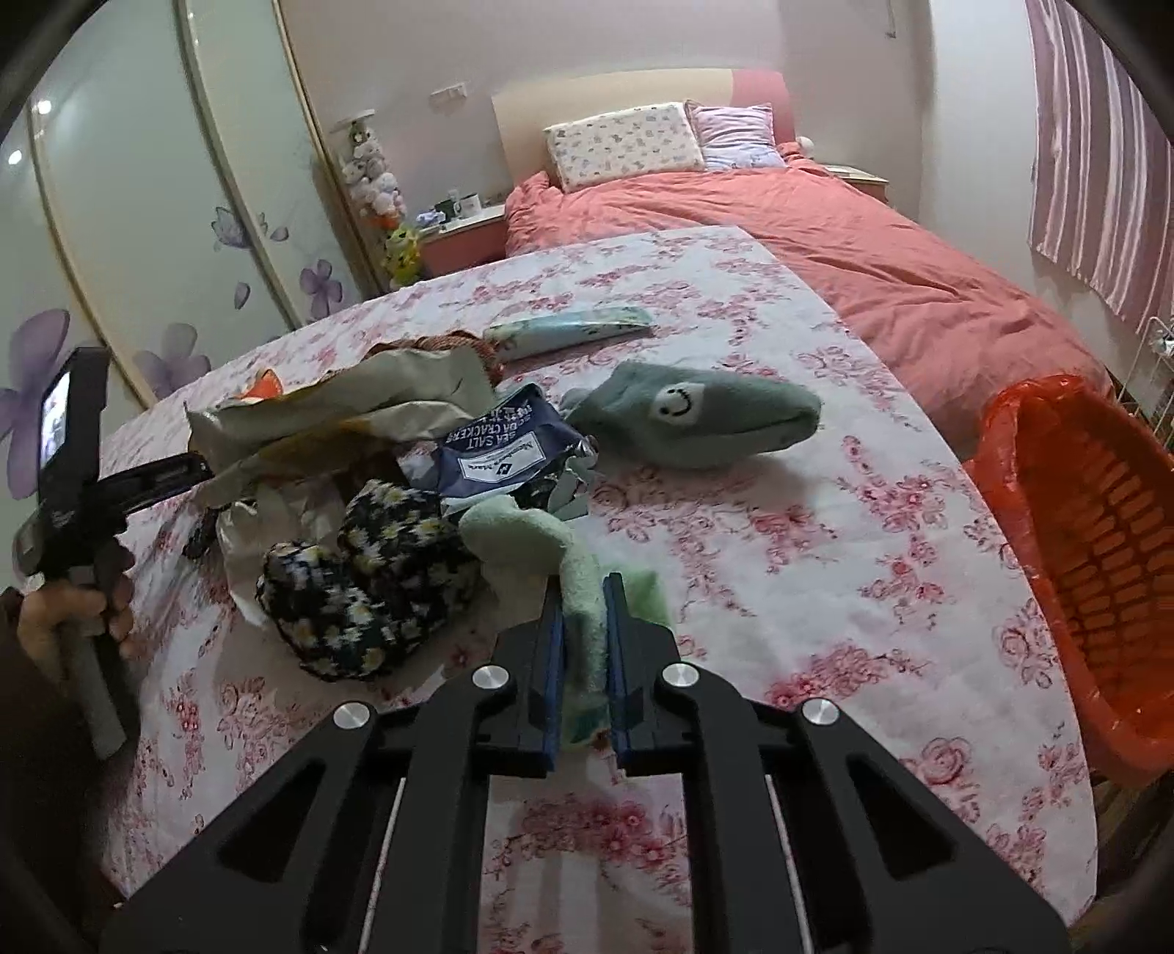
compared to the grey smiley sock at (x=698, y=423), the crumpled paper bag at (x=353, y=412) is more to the left in this shot.
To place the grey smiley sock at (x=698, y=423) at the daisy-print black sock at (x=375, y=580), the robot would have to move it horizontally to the left in the image.
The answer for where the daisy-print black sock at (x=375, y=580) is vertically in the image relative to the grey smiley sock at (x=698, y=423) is down.
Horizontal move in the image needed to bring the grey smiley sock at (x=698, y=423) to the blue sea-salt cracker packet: left.
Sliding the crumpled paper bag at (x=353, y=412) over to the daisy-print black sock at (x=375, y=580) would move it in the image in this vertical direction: down.
